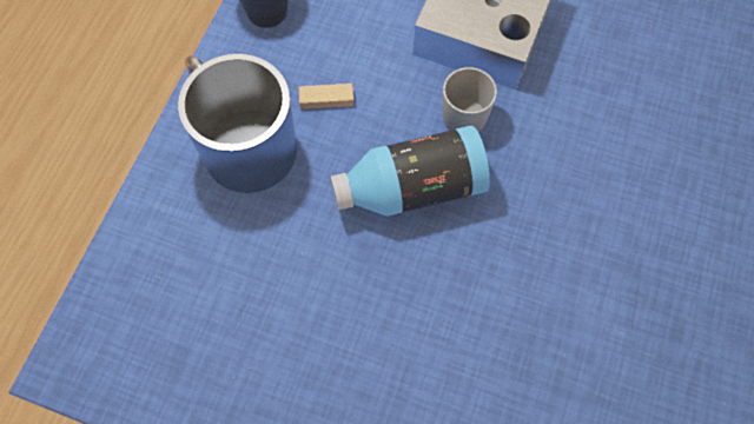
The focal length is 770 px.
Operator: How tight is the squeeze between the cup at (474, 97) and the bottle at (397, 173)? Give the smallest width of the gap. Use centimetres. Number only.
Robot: 0.7
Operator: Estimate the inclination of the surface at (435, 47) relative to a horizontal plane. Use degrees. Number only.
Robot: 90
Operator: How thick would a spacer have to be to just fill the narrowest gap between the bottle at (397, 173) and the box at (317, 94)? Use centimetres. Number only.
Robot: 6.8
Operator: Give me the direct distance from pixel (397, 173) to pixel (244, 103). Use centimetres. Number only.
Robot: 17.1
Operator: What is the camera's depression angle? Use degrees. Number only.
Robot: 67
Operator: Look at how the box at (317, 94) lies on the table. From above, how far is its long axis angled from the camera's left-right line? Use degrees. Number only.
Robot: 4
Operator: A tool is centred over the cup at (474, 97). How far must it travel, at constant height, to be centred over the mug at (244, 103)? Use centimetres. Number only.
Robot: 20.3
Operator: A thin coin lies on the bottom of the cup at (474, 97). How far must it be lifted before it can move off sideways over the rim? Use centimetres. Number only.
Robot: 4.6
